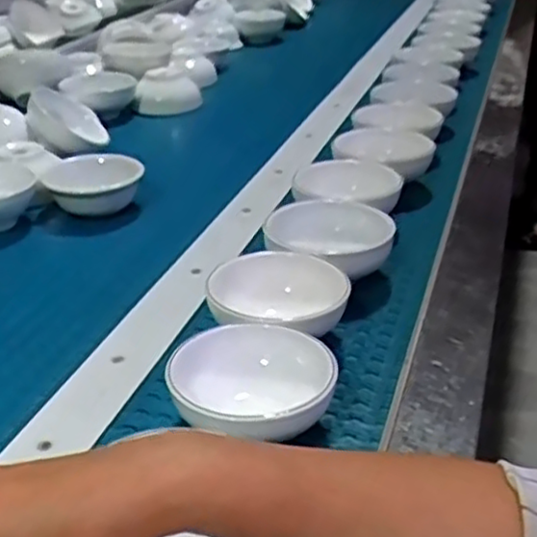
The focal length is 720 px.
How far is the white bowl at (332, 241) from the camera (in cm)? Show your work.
Edges: (273, 211), (389, 253)
Actual span: about 11.7 cm
Span in the image = sqrt((389 - 273)^2 + (253 - 211)^2) = 123 px
Distance = focal length * actual span / span in the image = 720 * 11.7 / 123 = 68.5 cm
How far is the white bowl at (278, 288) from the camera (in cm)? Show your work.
Edges: (207, 280), (348, 299)
Actual span: about 11.8 cm
Span in the image = sqrt((348 - 207)^2 + (299 - 280)^2) = 142 px
Distance = focal length * actual span / span in the image = 720 * 11.8 / 142 = 59.8 cm
